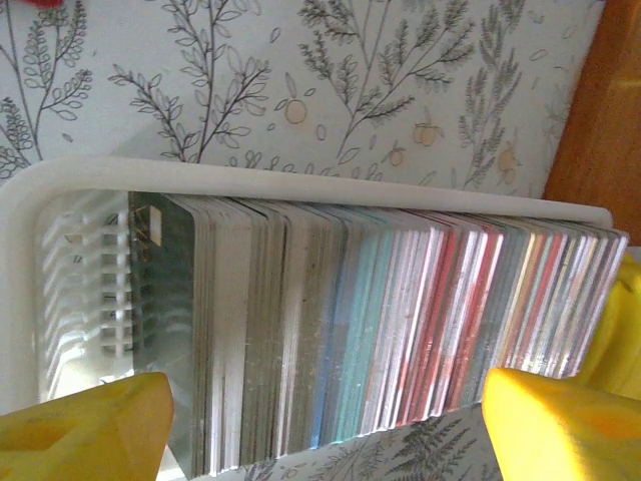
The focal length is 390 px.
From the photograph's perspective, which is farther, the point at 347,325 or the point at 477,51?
the point at 477,51

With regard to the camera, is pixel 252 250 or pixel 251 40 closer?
pixel 252 250

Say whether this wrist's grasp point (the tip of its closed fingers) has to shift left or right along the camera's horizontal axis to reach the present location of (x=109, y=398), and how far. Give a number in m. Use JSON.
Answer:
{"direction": "left", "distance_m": 0.044}

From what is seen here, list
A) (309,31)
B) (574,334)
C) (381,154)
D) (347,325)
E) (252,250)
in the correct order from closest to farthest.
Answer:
(252,250) → (347,325) → (309,31) → (381,154) → (574,334)

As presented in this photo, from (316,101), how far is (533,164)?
0.147 metres

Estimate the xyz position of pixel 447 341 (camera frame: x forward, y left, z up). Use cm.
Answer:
(15.2, -4.8, -3.9)

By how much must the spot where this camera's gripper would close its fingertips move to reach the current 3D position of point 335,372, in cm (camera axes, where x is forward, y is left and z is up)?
(3.5, -0.3, -0.8)

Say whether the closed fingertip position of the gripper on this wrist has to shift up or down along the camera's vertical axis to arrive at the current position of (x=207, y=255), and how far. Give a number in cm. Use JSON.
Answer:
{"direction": "up", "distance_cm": 3.2}

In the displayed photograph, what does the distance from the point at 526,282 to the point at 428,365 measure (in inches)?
2.22

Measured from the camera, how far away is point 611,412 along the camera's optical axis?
7.1 centimetres

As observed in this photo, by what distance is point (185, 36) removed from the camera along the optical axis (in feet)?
0.419

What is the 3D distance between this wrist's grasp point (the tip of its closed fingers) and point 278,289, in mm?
30

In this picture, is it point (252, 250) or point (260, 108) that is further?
point (260, 108)

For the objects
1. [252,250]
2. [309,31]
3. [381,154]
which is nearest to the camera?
[252,250]

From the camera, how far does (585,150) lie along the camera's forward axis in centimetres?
22.2

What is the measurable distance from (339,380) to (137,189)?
0.085m

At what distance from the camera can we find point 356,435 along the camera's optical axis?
0.473 ft

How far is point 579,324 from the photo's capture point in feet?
0.653

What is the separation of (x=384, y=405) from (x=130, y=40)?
0.152 m

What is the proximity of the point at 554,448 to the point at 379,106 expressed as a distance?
5.51 inches

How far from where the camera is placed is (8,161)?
0.117 meters

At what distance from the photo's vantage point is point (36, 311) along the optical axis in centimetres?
9.8

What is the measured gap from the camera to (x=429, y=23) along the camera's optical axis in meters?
0.168

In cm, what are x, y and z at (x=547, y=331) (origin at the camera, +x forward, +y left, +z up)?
(18.6, -10.7, -4.4)

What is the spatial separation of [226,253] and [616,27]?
243mm

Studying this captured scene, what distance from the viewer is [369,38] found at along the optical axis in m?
0.157

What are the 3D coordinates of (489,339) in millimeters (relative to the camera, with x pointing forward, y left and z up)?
(165, -70, -42)
